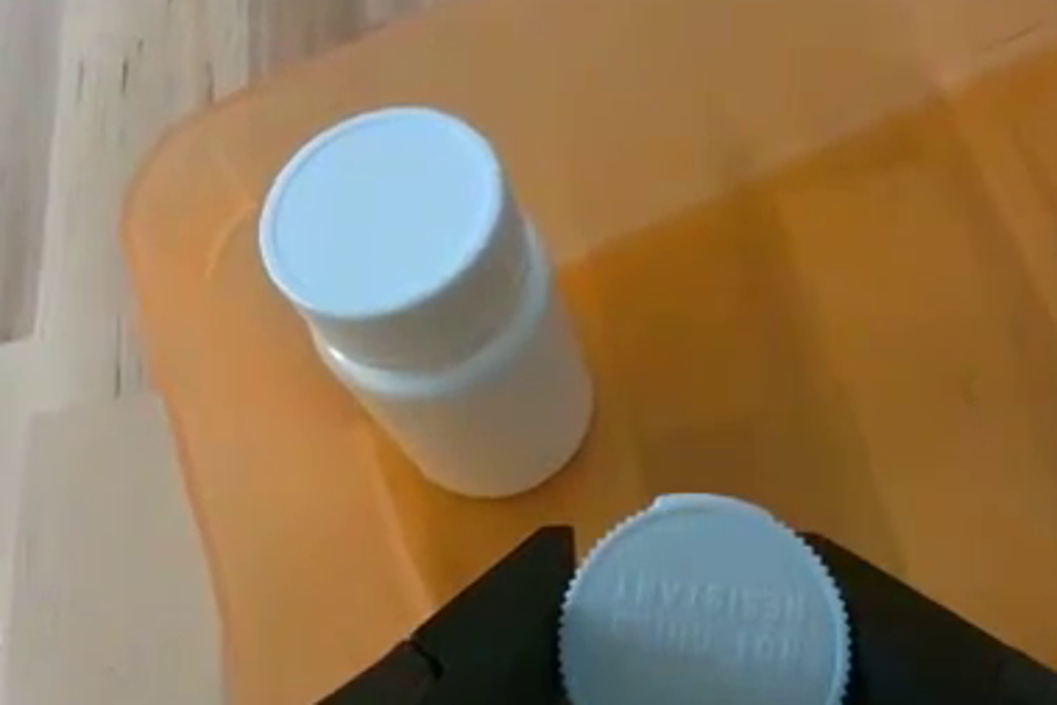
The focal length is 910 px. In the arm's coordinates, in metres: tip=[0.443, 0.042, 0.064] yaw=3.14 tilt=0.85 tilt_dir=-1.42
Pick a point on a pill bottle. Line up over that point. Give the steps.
Pill bottle: at (706, 645)
Going straight down, the gripper lands at: (693, 581)
Error right in the picture: about 0.003 m
Error up in the picture: about -0.013 m
Picture right, in the arm's axes = (cos(yaw), sin(yaw)) = (cos(3.14), sin(3.14)) = (-1.000, 0.002)
Picture up, in the arm's axes = (-sin(yaw), cos(yaw)) = (-0.002, -1.000)
Move = error right * picture right + error up * picture up = 0.003 * (-1.000, 0.002) + (-0.013) * (-0.002, -1.000) = (-0.003, 0.013) m
Target = tip + move = (0.443, 0.042) + (-0.003, 0.013) = (0.440, 0.055) m
Distance to move = sqrt((-0.003)^2 + 0.013^2) = 0.013 m
Lined up already (within 0.02 m)? 0.013 < 0.02, so yes
